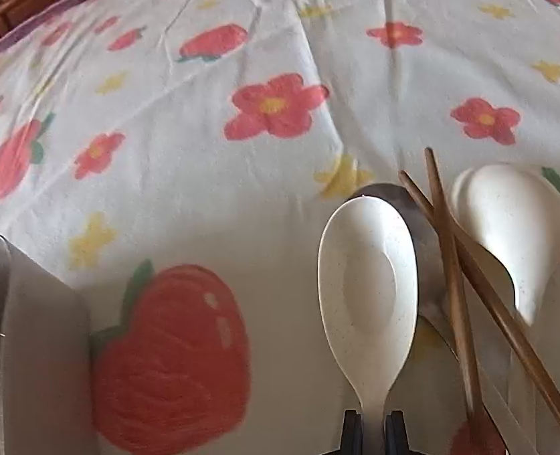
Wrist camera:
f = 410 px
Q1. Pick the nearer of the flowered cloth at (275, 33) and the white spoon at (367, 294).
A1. the white spoon

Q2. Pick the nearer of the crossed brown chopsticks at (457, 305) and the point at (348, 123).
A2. the crossed brown chopsticks at (457, 305)

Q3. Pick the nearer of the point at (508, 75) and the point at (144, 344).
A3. the point at (144, 344)

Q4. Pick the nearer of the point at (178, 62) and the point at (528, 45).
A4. the point at (528, 45)

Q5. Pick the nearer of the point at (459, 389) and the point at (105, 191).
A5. the point at (459, 389)

